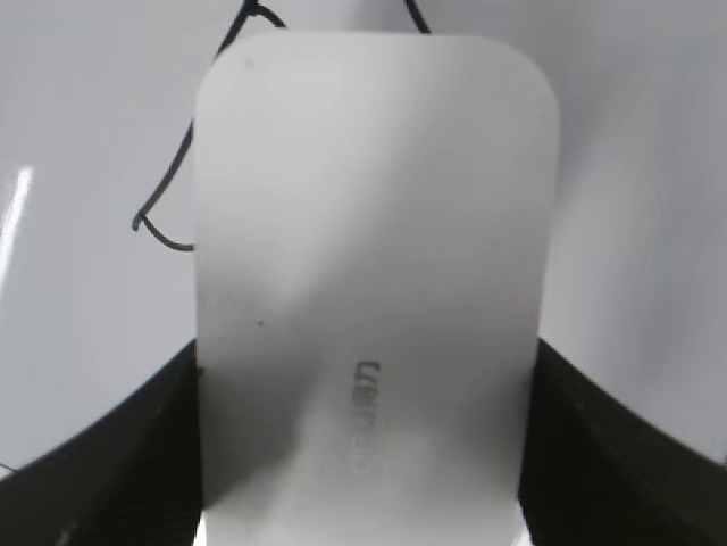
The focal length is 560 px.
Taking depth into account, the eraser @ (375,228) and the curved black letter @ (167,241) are 13.8 cm apart.
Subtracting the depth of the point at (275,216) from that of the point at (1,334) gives 12.8 cm.
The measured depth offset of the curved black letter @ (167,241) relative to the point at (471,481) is 10.5 cm.
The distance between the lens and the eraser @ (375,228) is 9.8 cm.
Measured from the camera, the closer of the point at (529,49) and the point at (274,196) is the point at (274,196).
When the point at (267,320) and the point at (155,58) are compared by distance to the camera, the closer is the point at (267,320).
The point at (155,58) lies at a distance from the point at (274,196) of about 13.5 cm.
